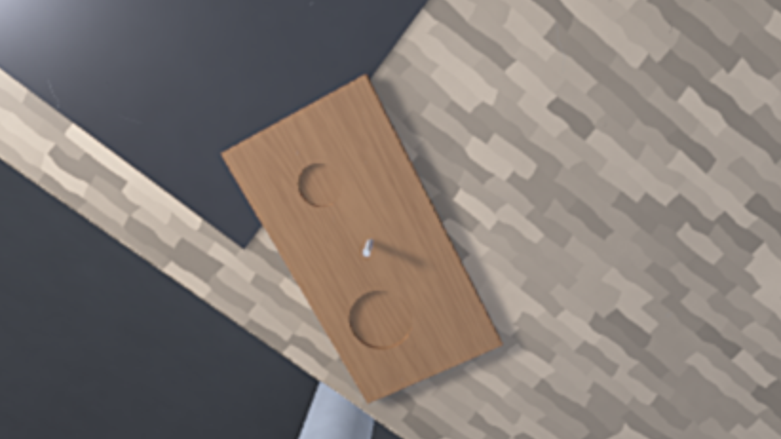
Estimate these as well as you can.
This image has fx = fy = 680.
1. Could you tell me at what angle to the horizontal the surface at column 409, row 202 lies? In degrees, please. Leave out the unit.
0
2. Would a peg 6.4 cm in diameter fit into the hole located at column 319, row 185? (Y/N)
N
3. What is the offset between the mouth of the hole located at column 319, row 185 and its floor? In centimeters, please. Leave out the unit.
0.4
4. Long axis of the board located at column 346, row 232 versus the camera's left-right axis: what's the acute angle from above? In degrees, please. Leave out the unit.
62
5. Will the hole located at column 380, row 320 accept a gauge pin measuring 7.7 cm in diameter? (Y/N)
N
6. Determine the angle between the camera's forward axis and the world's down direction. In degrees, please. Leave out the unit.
14
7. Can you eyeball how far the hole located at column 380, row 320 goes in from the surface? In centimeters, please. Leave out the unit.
0.5
